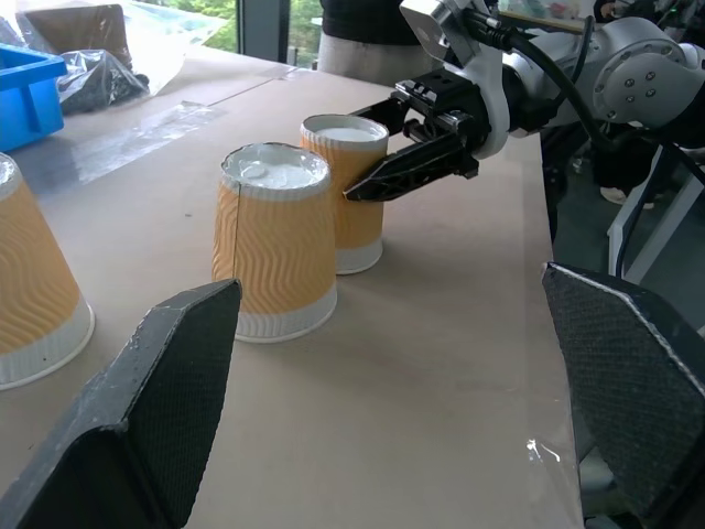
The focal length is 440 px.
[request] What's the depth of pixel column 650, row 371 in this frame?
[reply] 6.6 centimetres.
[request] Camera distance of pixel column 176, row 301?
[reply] 7.8 centimetres.
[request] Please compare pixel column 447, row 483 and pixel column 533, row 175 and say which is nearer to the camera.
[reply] Pixel column 447, row 483.
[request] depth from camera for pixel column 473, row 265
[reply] 31.9 centimetres.
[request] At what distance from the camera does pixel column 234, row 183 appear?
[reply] 20.8 centimetres.
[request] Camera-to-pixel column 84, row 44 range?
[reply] 47.4 centimetres.
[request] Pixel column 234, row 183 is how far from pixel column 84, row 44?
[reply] 41.3 centimetres.
